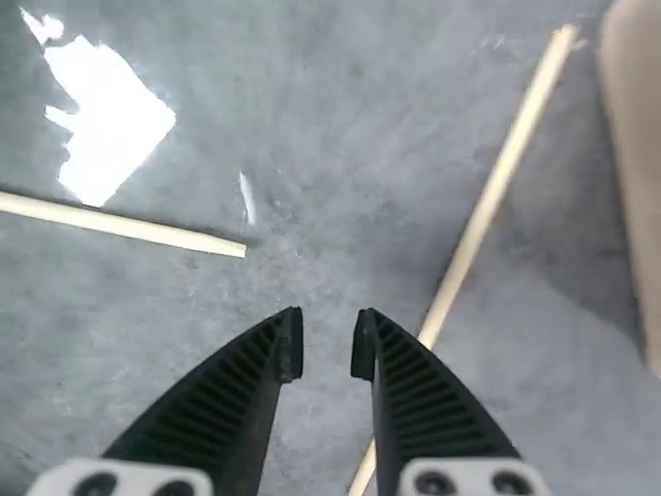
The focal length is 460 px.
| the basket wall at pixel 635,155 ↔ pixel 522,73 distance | 4 cm. |
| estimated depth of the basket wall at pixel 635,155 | 14 cm. |
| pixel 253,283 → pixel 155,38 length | 8 cm. |
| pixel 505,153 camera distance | 15 cm. |
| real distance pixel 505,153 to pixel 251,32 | 8 cm. |
